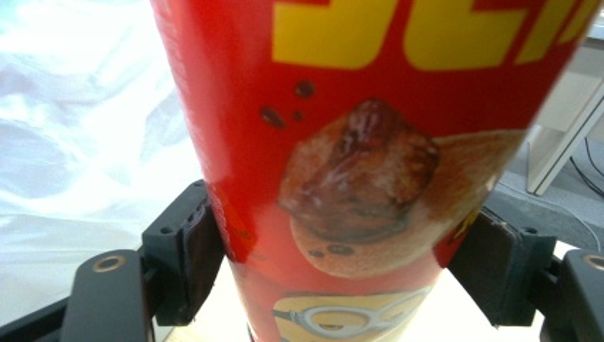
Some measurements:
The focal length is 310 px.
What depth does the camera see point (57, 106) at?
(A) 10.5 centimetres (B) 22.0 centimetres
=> (A)
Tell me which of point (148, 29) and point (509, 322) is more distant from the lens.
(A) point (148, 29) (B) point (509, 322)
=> (A)
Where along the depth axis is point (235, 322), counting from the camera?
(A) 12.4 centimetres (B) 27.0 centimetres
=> (B)
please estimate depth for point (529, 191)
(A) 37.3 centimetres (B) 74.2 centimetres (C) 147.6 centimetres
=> (C)
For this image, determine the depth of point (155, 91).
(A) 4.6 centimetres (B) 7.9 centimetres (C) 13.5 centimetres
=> (C)
